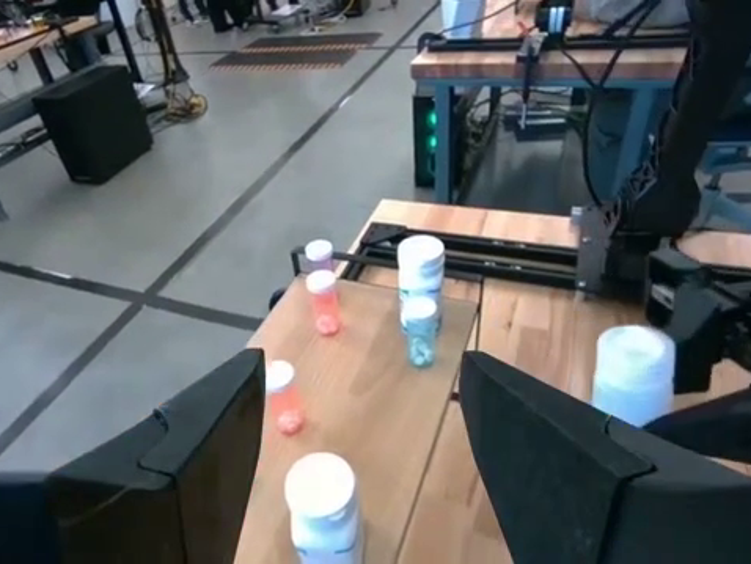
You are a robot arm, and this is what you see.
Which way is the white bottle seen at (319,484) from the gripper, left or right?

Left!

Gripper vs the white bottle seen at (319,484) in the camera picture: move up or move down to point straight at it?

Looks like down.

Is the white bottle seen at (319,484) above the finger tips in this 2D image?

No.

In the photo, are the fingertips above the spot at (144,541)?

Yes.

